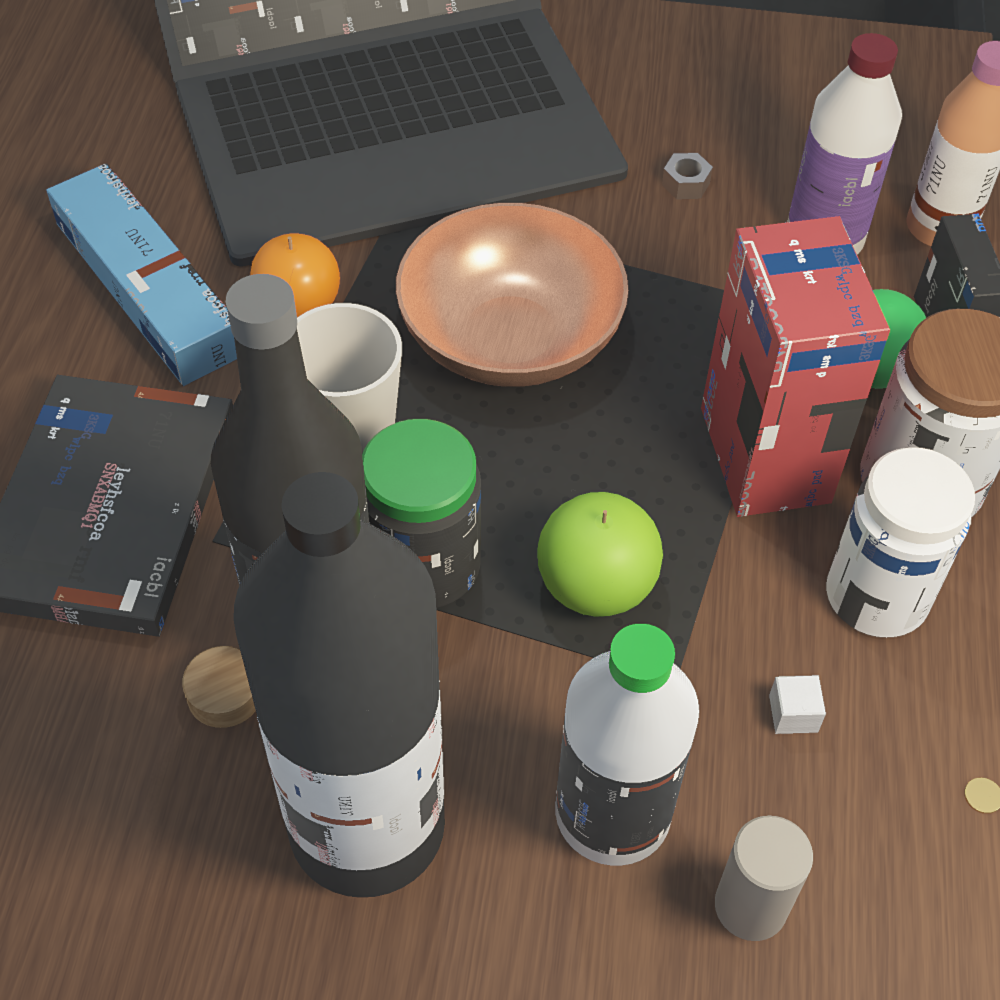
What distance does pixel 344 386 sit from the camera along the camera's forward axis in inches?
38.17

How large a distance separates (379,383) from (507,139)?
0.348 metres

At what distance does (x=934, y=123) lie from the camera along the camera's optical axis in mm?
1187

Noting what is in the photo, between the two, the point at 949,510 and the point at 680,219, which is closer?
the point at 949,510

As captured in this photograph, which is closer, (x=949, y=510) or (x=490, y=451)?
(x=949, y=510)

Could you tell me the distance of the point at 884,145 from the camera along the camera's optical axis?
1012 millimetres

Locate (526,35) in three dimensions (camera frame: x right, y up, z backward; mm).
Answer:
(22, 380, -1223)

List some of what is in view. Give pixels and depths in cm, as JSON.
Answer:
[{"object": "jar", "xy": [428, 499], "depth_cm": 83.5}, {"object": "bowl", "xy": [511, 293], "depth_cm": 106.7}]

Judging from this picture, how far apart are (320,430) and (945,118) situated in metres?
0.551

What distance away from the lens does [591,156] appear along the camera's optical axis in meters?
1.142

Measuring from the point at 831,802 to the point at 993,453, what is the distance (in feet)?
0.759

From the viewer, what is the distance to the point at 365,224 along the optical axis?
3.596ft

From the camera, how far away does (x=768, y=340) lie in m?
0.846

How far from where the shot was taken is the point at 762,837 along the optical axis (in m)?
0.756

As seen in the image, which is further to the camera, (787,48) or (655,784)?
(787,48)

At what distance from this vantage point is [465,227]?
3.471 feet

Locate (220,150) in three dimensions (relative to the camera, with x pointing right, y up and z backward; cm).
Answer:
(-21.3, 26.7, -114.0)

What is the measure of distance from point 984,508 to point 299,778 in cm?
50.5
